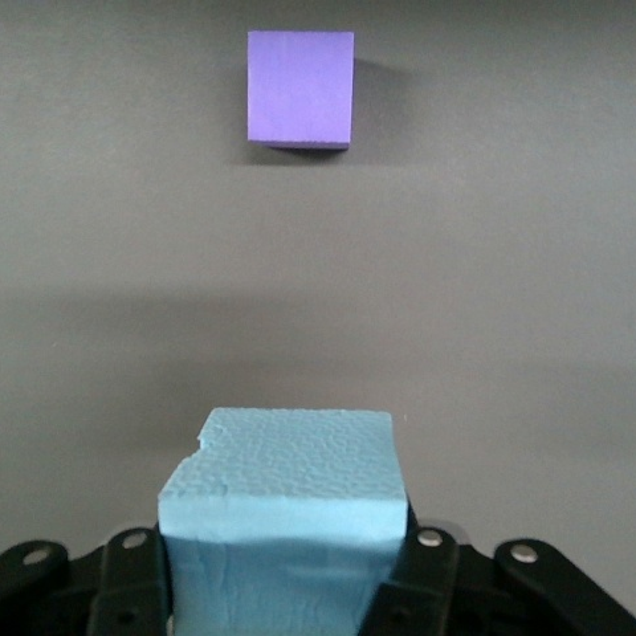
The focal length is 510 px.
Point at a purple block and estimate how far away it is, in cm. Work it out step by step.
Position in the image: (300, 89)
Edge pixels: (248, 90), (353, 90)
Apparent size = 353 - 248 = 105 px
Actual size ~ 6.1 cm
Distance from the camera = focal length * actual size / apparent size = 510 * 6.1 / 105 = 29.6 cm
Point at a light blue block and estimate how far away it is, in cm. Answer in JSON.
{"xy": [285, 509], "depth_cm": 11.7}
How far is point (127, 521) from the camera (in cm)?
44.2
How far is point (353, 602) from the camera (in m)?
0.118
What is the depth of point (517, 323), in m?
0.383
